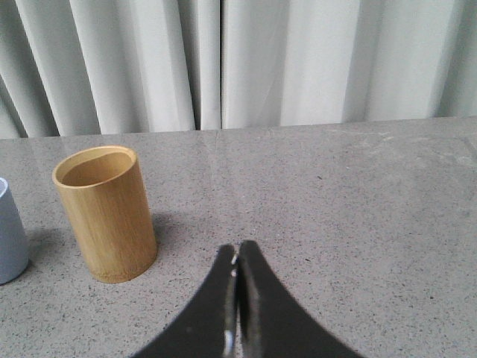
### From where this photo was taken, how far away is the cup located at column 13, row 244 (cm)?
About 40.1 cm

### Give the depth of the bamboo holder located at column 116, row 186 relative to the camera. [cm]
About 34.7 cm

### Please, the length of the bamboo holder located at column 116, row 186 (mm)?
About 147 mm

